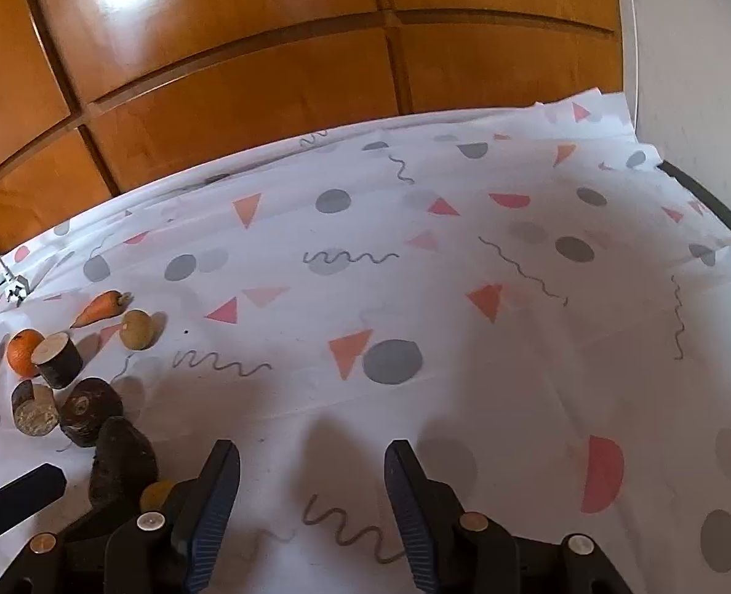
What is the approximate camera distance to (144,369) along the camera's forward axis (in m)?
0.208

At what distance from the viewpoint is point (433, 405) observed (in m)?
0.166

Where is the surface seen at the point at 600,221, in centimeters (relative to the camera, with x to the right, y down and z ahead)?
(19.9, -6.9, 27.1)

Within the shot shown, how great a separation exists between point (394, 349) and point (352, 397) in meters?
0.036

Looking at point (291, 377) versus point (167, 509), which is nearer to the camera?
point (167, 509)

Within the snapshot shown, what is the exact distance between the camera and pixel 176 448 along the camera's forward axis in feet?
0.527

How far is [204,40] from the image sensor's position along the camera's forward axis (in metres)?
0.333

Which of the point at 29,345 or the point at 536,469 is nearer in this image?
the point at 536,469

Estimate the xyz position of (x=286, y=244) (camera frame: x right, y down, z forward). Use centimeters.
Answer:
(-6.1, -4.2, 29.2)

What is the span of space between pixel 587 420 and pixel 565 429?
0.045 feet

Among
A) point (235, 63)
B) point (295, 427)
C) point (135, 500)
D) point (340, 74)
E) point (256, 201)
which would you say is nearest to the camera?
point (135, 500)

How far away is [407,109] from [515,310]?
1.104 feet

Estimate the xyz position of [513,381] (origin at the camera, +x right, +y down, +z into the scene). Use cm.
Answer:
(7.2, 3.8, 17.0)

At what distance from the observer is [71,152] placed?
360mm

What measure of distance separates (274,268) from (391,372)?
0.430 feet

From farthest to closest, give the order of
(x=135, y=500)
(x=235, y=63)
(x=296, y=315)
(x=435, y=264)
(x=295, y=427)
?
(x=235, y=63) > (x=435, y=264) > (x=296, y=315) > (x=295, y=427) > (x=135, y=500)

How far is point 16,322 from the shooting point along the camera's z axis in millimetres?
256

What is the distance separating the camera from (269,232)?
0.305m

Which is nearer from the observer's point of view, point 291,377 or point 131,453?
point 131,453

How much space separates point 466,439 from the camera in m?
0.151

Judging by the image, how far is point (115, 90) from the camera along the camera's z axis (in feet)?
1.109

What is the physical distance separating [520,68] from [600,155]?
0.173m

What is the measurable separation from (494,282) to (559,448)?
114 millimetres
